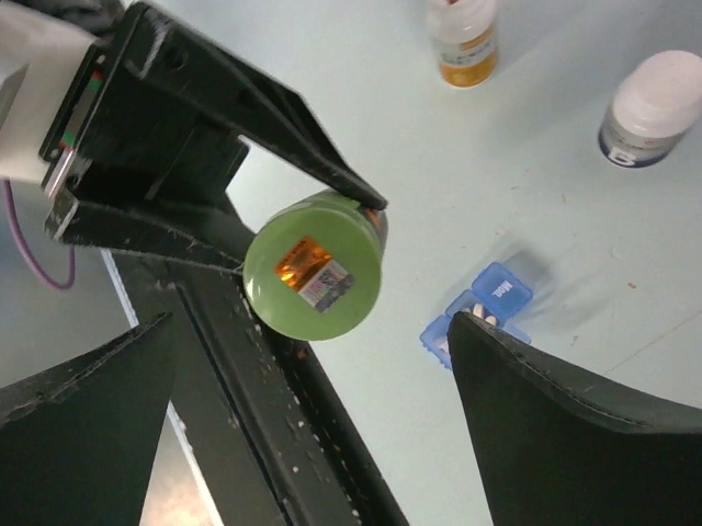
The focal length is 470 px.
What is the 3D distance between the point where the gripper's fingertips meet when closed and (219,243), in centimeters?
8.6

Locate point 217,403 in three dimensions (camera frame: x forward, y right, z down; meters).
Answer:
(0.437, -0.127, 0.133)

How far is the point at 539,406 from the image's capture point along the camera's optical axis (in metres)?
0.091

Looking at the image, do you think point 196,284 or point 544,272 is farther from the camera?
point 196,284

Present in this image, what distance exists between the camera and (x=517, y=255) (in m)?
0.386

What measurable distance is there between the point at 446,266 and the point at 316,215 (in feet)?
0.840

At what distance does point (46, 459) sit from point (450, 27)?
36.0cm

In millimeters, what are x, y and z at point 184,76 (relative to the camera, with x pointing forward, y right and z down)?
(162, -59, -66)

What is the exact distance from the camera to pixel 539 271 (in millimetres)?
379

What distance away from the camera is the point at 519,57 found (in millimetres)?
413

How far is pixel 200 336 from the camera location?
45.7 centimetres

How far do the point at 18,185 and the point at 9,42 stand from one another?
54.3 cm

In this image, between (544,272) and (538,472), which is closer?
(538,472)

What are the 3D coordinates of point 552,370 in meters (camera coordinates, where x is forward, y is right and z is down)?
(0.096, 0.040, 0.021)

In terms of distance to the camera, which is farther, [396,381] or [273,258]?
[396,381]

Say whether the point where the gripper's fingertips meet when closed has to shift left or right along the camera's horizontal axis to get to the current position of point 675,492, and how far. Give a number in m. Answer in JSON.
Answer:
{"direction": "right", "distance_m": 0.052}

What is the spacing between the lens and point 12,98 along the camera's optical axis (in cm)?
14.2

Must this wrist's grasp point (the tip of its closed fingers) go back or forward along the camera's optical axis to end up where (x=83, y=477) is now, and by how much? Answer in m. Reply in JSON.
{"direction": "back", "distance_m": 0.066}

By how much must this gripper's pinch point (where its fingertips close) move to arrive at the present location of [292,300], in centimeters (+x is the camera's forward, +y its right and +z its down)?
(2.1, -0.9, -0.4)

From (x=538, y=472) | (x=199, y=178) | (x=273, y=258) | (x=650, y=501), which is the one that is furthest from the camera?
(x=199, y=178)

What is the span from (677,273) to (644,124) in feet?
0.375

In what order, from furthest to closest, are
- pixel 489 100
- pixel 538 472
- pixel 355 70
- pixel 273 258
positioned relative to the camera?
pixel 355 70 → pixel 489 100 → pixel 273 258 → pixel 538 472

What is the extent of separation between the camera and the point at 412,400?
1.283ft

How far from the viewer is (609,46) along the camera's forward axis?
15.44 inches

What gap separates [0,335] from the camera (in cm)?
54.2

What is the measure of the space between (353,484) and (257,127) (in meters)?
0.332

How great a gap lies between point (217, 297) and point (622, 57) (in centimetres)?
40.6
